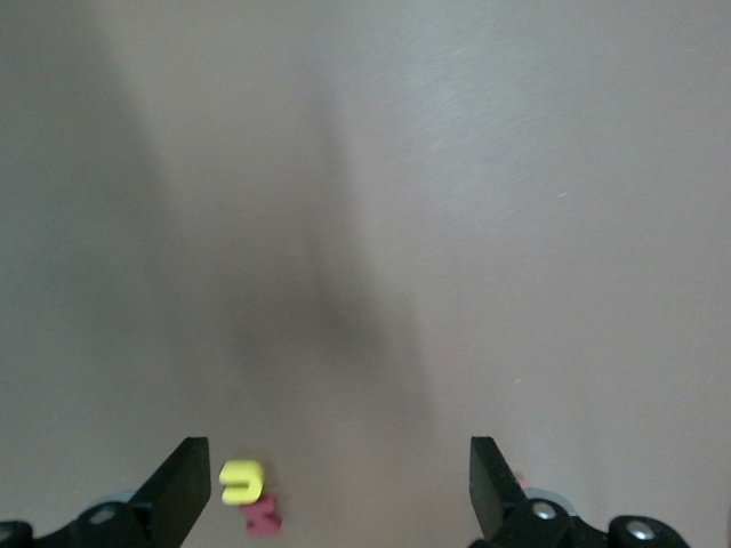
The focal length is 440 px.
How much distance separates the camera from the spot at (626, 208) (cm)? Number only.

23.0

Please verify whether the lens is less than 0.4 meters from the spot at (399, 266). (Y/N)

Y

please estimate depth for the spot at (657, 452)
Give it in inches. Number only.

10.7

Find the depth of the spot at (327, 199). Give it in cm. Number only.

22.6

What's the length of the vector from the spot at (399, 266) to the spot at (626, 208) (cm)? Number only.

12.3

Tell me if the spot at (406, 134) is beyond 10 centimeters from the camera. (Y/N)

Y

